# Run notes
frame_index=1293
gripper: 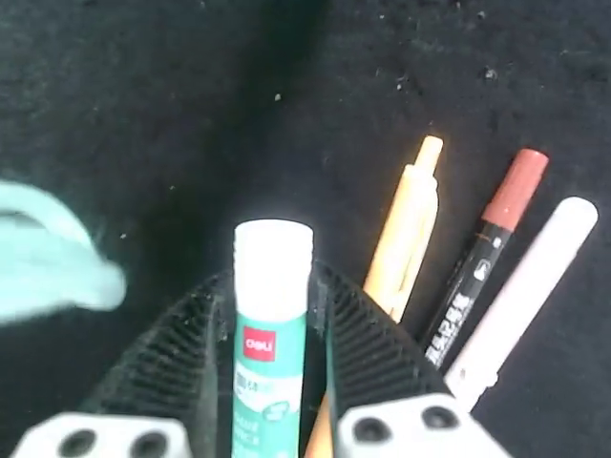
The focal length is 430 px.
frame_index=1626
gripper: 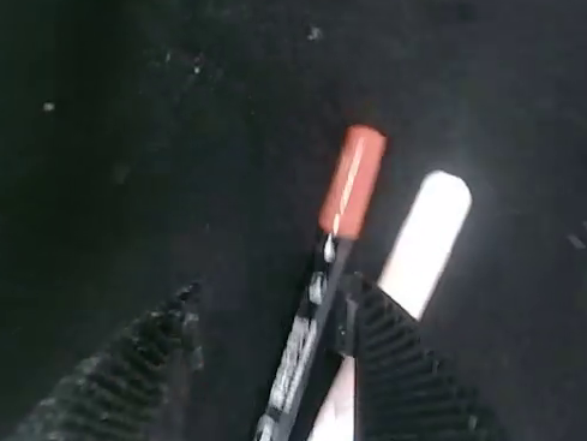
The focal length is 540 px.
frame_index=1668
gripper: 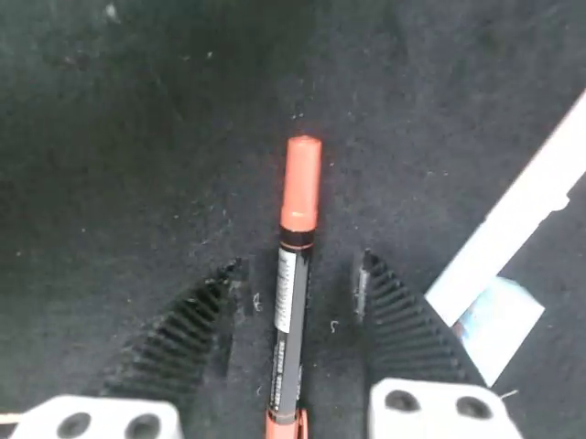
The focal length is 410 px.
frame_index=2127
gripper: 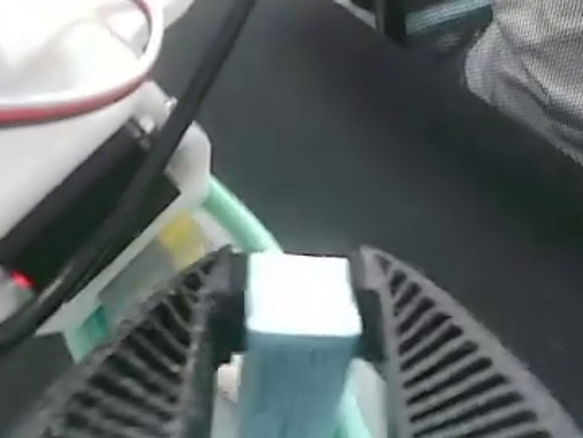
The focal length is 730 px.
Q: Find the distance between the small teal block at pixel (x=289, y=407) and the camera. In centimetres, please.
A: 13.5 cm
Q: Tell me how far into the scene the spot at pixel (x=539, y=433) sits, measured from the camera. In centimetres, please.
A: 8.7 cm
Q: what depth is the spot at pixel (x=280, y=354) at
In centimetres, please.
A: 12.7 cm
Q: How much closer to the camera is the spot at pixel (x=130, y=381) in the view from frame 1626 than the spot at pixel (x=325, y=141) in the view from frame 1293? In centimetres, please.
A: 3.1 cm
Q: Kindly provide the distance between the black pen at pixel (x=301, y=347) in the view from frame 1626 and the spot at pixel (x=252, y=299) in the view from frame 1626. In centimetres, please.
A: 1.8 cm
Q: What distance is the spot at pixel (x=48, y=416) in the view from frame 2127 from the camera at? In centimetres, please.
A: 9.4 cm
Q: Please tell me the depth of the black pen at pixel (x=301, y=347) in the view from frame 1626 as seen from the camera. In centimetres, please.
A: 13.9 cm
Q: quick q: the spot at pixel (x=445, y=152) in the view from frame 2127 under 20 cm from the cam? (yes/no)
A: No
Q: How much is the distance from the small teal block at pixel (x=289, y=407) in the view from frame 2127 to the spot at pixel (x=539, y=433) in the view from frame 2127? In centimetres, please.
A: 5.8 cm
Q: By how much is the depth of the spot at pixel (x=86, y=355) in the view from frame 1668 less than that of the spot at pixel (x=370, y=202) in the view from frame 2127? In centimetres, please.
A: 26.4 cm
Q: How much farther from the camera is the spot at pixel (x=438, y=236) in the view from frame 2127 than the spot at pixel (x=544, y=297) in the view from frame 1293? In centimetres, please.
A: 25.5 cm
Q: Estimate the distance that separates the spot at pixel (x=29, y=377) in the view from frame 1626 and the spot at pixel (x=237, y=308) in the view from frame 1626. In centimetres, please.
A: 5.9 cm
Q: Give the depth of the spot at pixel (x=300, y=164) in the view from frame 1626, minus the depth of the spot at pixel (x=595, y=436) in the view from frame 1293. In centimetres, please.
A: -2.5 cm
